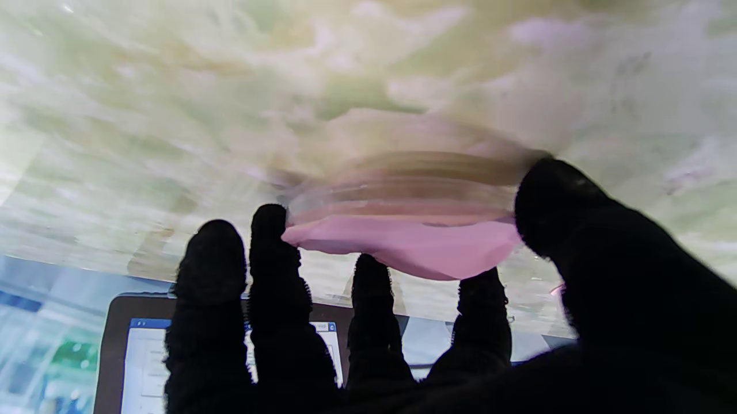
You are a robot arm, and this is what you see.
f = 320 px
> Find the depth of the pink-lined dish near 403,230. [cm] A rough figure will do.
approximately 10 cm
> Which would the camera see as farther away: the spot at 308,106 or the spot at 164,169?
the spot at 164,169
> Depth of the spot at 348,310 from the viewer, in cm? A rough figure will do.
approximately 49 cm
